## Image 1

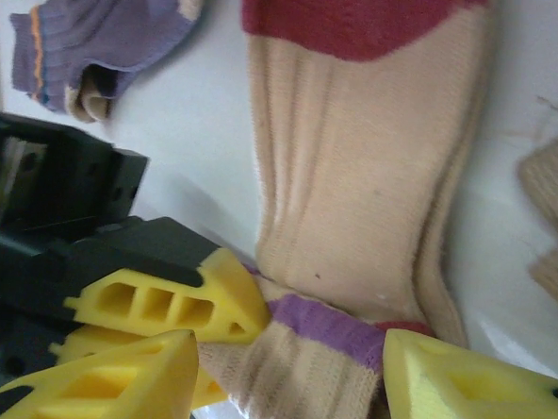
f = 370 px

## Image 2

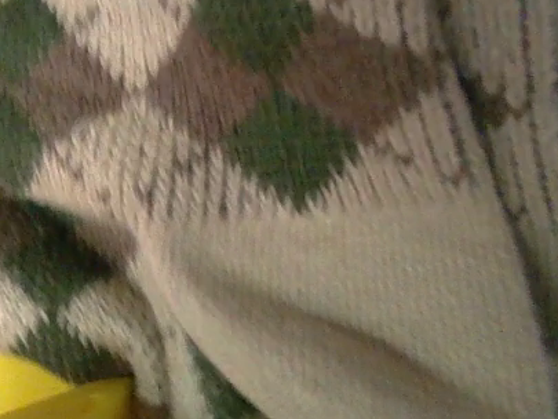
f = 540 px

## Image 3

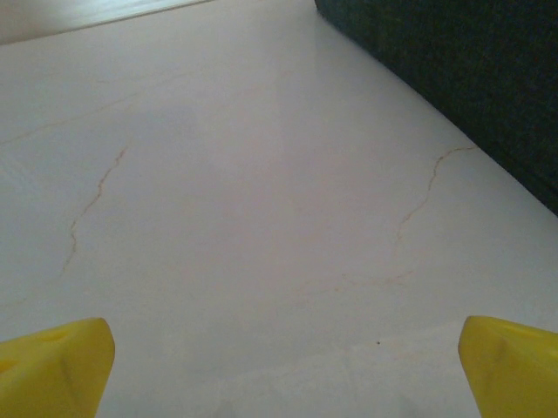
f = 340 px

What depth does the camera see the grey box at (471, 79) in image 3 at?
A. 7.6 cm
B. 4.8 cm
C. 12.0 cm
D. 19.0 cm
D. 19.0 cm

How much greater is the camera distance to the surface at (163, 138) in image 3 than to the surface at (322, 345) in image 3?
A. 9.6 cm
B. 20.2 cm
A. 9.6 cm

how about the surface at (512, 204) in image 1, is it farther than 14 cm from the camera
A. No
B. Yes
A. No

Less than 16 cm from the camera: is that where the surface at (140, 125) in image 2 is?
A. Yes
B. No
A. Yes

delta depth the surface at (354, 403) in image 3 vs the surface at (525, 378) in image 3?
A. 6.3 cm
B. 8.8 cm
A. 6.3 cm

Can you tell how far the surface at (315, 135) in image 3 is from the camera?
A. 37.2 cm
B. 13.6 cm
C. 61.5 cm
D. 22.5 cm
D. 22.5 cm

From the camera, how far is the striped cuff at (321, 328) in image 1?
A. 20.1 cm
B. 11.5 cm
B. 11.5 cm

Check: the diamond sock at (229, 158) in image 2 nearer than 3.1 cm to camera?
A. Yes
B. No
B. No

